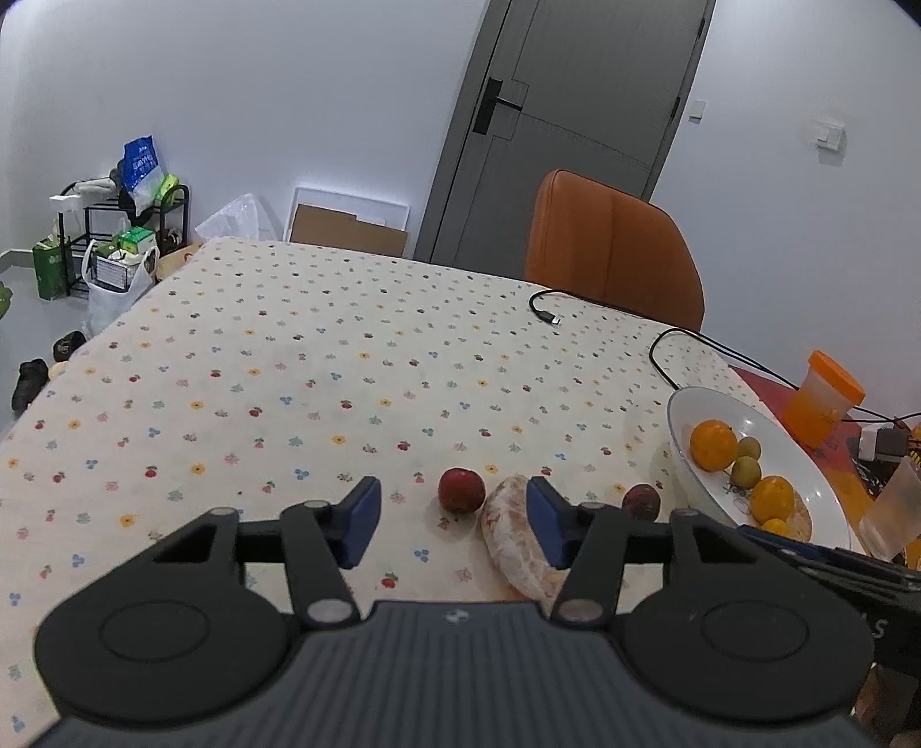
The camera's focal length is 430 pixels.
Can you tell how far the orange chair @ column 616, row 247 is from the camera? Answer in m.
about 0.70 m
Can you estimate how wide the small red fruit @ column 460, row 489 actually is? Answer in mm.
about 24 mm
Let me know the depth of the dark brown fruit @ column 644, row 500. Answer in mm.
about 227 mm
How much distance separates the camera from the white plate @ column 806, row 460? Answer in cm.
about 30 cm
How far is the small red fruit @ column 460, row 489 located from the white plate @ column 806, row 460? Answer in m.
about 0.34 m
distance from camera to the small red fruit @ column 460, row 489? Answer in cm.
about 20 cm
